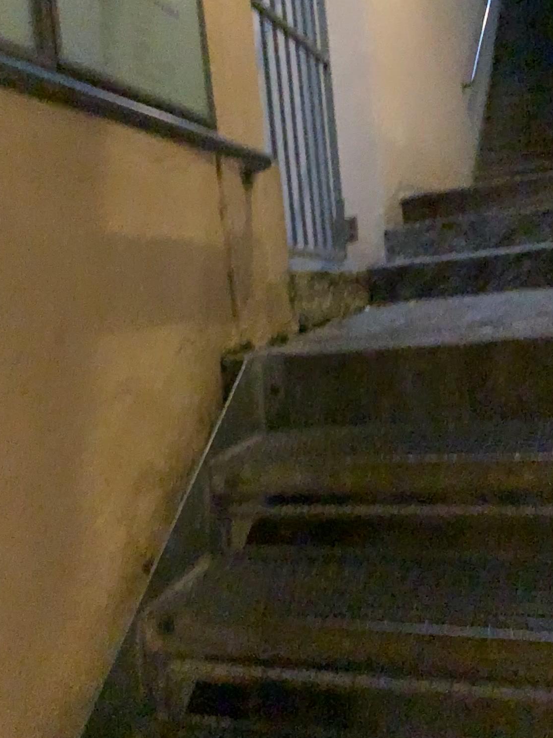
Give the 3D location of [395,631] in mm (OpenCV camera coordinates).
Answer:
(172, 376, 1159)

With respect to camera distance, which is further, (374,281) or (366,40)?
(366,40)

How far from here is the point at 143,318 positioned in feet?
5.03

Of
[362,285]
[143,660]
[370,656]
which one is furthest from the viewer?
[362,285]

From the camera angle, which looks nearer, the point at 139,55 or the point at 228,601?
the point at 228,601

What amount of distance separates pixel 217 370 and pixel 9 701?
3.08ft

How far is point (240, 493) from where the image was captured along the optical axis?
1.51 metres

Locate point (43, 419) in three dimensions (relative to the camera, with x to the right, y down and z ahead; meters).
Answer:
(-0.36, 0.08, 1.21)

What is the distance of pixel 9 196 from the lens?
1173 millimetres

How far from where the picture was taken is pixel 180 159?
173 cm

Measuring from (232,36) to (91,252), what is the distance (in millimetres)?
922

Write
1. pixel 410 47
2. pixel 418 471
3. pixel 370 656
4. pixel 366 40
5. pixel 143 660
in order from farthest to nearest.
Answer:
pixel 410 47 > pixel 366 40 > pixel 418 471 > pixel 143 660 > pixel 370 656

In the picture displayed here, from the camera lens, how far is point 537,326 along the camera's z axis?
7.17 feet

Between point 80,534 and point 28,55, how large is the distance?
0.77 metres

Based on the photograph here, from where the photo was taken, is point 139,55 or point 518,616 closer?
point 518,616

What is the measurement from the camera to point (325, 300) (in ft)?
8.75

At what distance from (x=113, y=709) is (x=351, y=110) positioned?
2961 millimetres

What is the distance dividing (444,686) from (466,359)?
2.69 ft

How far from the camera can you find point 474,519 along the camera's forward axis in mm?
1393

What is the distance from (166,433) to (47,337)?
42cm

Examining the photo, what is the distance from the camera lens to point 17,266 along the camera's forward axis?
1181 millimetres

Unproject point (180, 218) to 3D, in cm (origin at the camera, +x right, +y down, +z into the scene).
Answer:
(-21, -33, 172)

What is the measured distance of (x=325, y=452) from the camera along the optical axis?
152 centimetres
